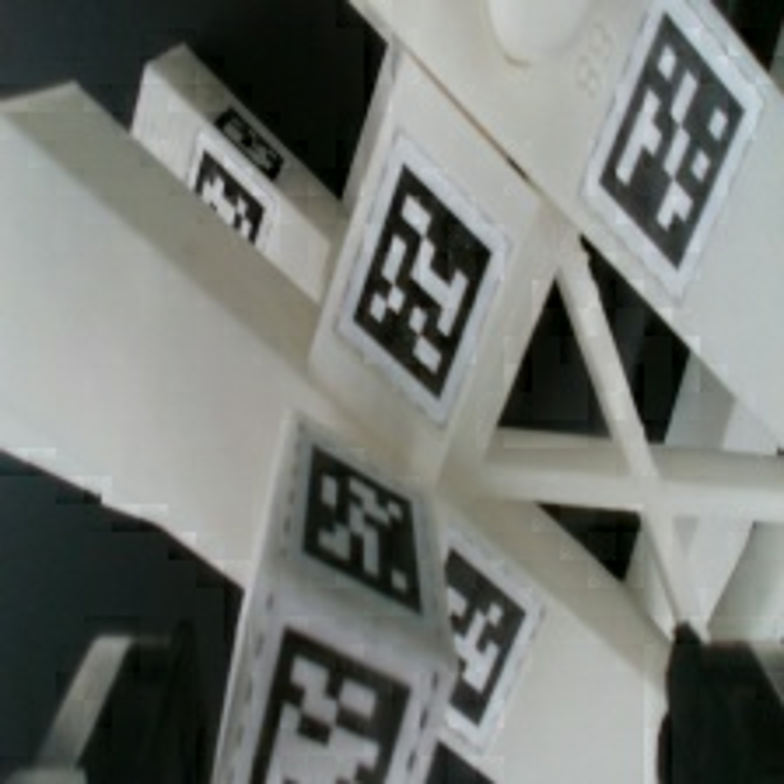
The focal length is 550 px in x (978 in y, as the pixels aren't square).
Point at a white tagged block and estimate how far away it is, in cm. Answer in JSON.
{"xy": [344, 666], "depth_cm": 8.2}
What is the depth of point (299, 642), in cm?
8.0
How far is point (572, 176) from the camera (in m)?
0.11
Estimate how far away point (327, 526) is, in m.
0.09
